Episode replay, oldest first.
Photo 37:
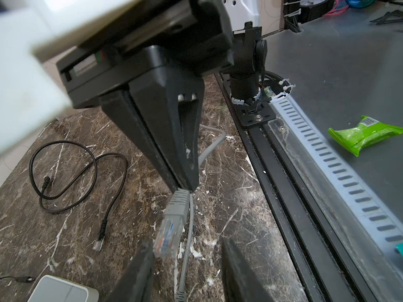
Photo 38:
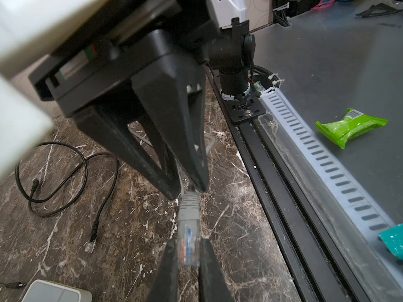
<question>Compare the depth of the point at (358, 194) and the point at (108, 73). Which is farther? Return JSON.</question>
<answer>{"value": "point at (358, 194)"}</answer>
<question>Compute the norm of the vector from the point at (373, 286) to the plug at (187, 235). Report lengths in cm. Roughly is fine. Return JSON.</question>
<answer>{"value_cm": 22}</answer>
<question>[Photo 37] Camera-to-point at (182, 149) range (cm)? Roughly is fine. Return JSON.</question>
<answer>{"value_cm": 11}</answer>
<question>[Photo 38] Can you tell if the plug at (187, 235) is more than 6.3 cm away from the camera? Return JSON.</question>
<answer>{"value": true}</answer>
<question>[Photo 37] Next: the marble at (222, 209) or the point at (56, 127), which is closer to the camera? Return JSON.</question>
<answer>{"value": "marble at (222, 209)"}</answer>
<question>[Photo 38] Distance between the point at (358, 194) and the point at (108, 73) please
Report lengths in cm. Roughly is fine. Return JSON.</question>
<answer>{"value_cm": 31}</answer>
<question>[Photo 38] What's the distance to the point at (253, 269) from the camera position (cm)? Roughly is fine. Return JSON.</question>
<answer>{"value_cm": 21}</answer>
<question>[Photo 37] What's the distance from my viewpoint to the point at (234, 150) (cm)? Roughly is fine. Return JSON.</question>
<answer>{"value_cm": 34}</answer>
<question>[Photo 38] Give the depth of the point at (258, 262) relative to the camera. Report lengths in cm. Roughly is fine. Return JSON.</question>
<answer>{"value_cm": 22}</answer>
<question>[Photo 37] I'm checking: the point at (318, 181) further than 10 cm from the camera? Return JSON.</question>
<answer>{"value": true}</answer>
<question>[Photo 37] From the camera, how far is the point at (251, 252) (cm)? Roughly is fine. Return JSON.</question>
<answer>{"value_cm": 23}</answer>
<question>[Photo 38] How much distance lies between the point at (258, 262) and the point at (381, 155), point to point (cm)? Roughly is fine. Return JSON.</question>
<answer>{"value_cm": 23}</answer>
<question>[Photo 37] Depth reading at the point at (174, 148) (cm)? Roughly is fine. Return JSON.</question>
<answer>{"value_cm": 10}</answer>
